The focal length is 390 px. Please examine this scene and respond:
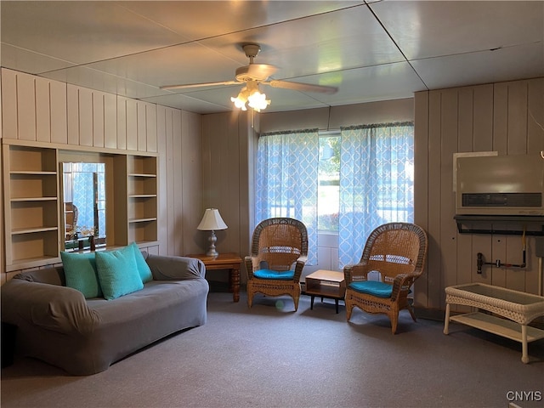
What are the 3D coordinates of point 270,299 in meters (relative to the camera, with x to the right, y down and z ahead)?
(-0.02, 1.18, 4.83)

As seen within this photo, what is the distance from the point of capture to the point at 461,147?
398 centimetres

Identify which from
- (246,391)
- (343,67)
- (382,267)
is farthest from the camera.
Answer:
(382,267)

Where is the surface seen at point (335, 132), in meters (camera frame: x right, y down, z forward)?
(0.80, -0.91, 4.97)

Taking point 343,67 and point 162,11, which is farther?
point 343,67

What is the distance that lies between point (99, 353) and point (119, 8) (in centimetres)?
234

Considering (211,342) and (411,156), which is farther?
(411,156)

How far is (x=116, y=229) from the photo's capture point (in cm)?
443

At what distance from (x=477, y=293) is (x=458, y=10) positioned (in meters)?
2.43

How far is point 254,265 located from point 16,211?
2.47m

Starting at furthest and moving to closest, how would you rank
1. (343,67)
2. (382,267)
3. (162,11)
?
(382,267), (343,67), (162,11)

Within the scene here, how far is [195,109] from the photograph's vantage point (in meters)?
5.14

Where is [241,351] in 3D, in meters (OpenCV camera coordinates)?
(-0.25, 1.23, 3.28)

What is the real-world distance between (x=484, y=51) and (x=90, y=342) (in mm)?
3594

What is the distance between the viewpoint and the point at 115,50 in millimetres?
2869

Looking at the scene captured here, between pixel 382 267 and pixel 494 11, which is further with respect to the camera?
pixel 382 267

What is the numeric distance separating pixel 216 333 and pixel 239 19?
2718 millimetres

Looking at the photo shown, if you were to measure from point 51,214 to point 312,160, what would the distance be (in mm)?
2976

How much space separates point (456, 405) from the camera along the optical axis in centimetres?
245

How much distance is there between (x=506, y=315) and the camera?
313 centimetres

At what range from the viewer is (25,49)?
2816 millimetres

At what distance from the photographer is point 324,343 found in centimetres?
344

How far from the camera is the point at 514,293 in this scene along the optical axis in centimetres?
349
